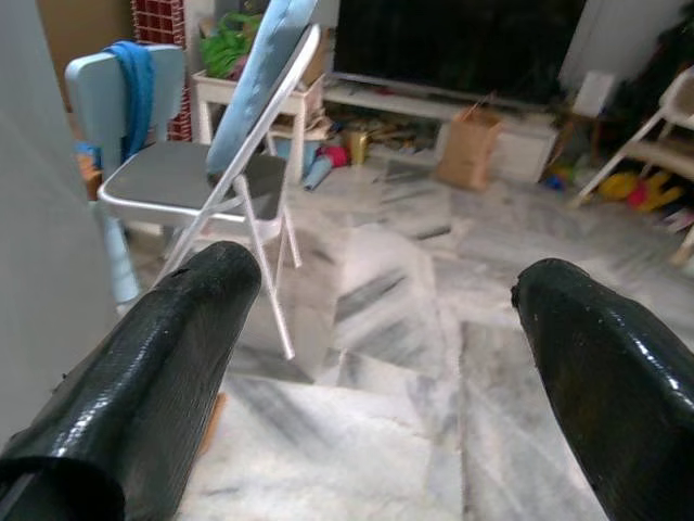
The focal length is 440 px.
### Find the depth of the spot at (368,312). (Unit: centimetres) Use a full sentence.
The camera's distance to the spot at (368,312) comes out to 132.9 cm.

### What's the camera's distance to the spot at (227,286)? (Unit: centimetres) Use a full sentence.
The spot at (227,286) has a depth from the camera of 8.7 cm.

### what depth is the spot at (354,417) at
(Unit: centimetres) Use a full sentence.
Looking through the camera, the spot at (354,417) is about 102.4 cm away.

### Range to the spot at (492,419)? (Unit: centimetres) Use a full sentence.
The camera sees the spot at (492,419) at a depth of 106.2 cm.

